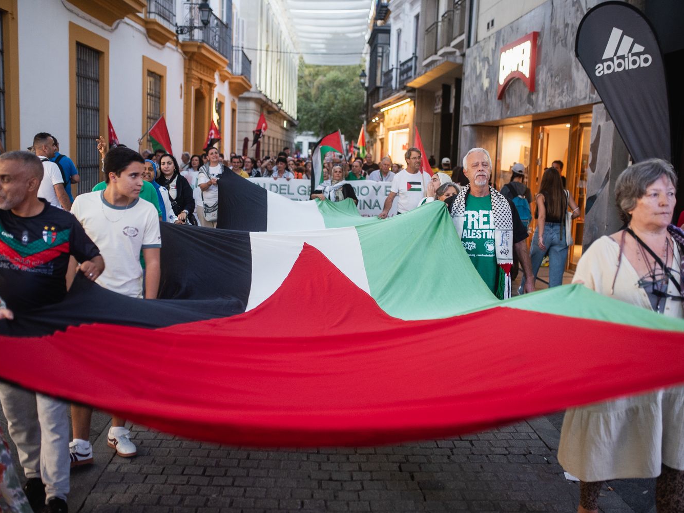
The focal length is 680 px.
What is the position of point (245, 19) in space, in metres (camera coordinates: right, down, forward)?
(-4.80, -11.72, 33.58)

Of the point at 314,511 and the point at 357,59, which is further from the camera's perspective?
the point at 357,59

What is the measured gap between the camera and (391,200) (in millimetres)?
9201

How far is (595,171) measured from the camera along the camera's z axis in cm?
1028

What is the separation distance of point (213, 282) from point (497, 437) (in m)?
2.42

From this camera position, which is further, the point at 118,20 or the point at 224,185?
the point at 118,20

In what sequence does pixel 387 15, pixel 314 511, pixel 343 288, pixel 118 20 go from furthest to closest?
pixel 387 15 > pixel 118 20 > pixel 343 288 > pixel 314 511

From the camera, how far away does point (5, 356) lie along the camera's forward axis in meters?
2.72

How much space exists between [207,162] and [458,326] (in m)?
6.69

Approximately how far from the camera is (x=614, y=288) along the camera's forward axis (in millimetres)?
3389

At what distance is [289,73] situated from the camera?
193 ft

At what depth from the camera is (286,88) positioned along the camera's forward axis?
56025mm

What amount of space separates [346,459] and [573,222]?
8.69m

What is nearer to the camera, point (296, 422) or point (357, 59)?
point (296, 422)

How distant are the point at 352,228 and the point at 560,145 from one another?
8524 millimetres

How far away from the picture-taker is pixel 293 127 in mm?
67898

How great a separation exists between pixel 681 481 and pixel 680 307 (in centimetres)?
83

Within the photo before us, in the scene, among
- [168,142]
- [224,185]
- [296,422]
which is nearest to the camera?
[296,422]

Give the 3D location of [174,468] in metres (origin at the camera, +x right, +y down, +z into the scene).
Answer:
(-1.08, 1.37, 4.39)

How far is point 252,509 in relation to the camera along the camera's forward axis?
3865 millimetres

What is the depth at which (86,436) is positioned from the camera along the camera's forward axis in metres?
4.31

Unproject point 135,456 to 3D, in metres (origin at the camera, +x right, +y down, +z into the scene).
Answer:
(-1.38, 1.33, 4.51)

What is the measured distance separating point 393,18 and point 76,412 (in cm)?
3275
